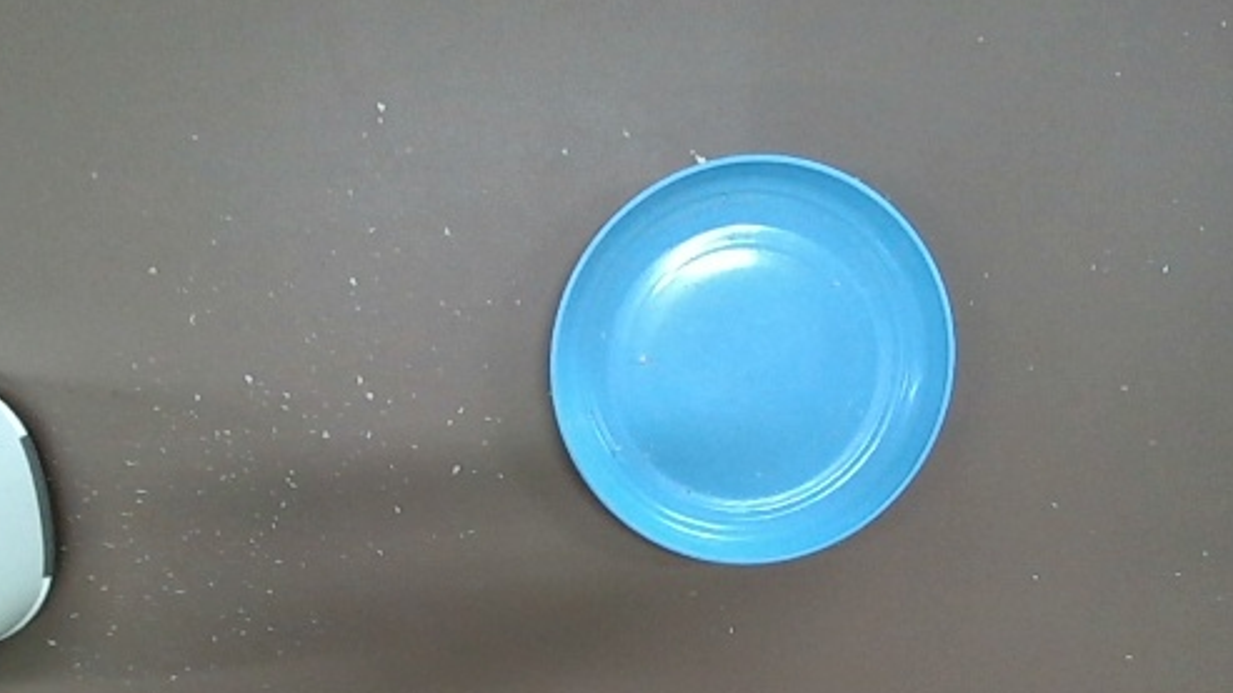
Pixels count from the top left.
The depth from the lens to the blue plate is 48.8 cm.
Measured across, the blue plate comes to 19.8 cm.
